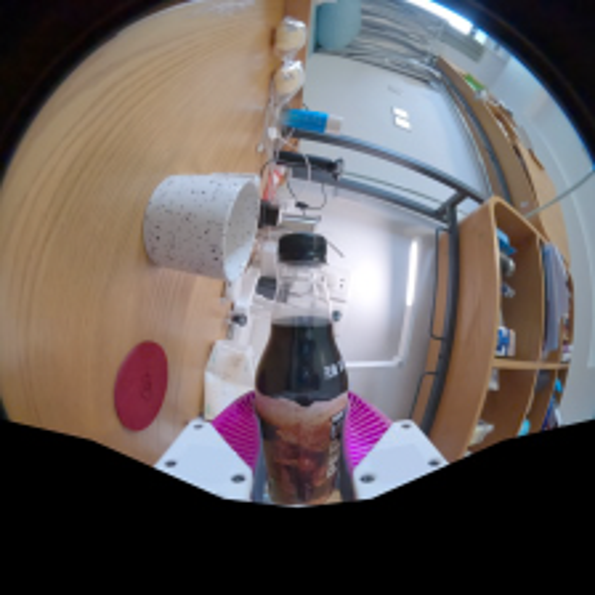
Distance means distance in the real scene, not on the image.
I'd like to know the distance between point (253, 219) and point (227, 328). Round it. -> 26 cm.
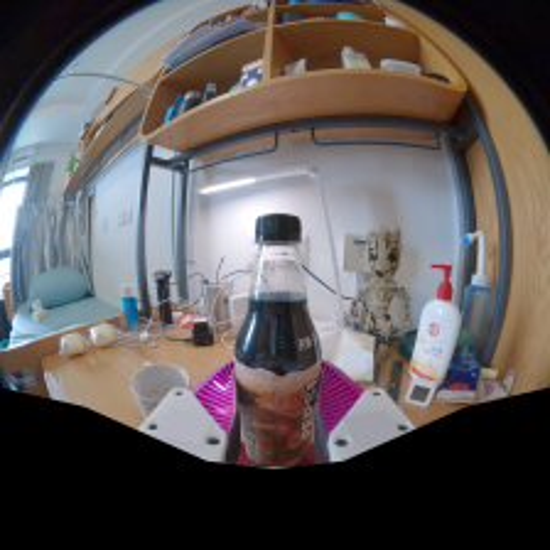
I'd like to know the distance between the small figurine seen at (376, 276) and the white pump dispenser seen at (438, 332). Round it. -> 16 cm.
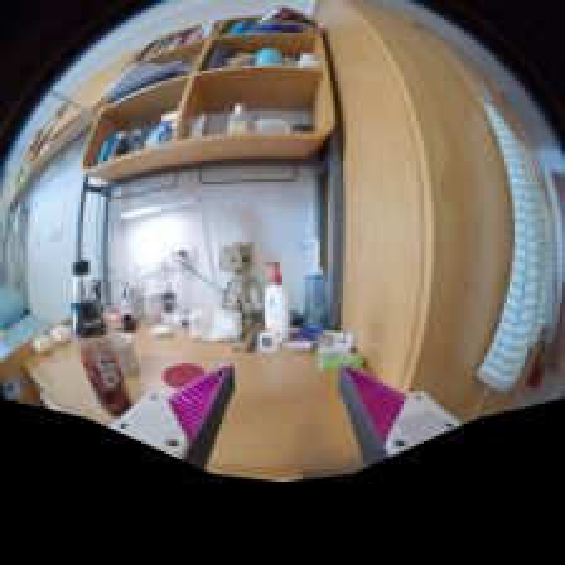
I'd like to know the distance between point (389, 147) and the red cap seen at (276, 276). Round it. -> 39 cm.
